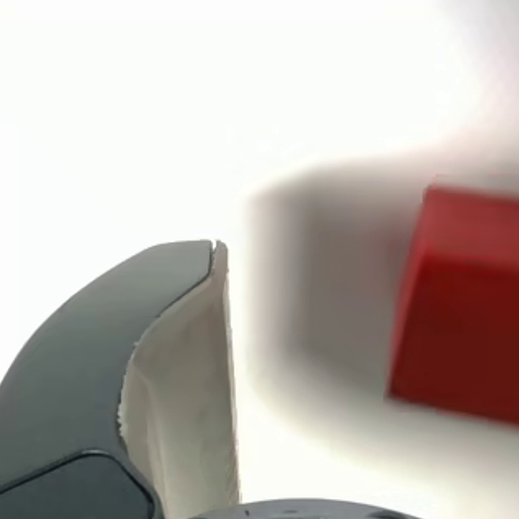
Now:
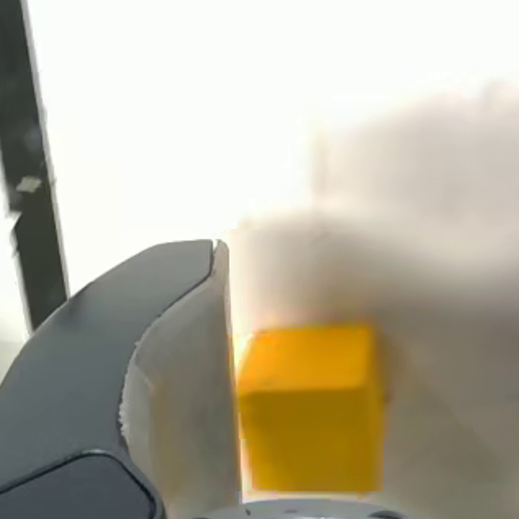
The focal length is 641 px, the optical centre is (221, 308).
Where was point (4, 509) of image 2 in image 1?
on the gripper
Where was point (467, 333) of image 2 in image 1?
out of view
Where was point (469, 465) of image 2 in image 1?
out of view
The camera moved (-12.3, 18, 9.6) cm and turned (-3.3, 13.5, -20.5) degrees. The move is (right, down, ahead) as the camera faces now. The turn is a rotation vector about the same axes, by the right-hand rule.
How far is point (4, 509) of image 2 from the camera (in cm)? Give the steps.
In image 1: it moves with the camera, so can't triangulate
Depth by eye ≈ 7.0 cm
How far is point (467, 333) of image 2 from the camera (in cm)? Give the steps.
In image 1: out of view, so can't triangulate
Depth by eye ≈ 20.7 cm
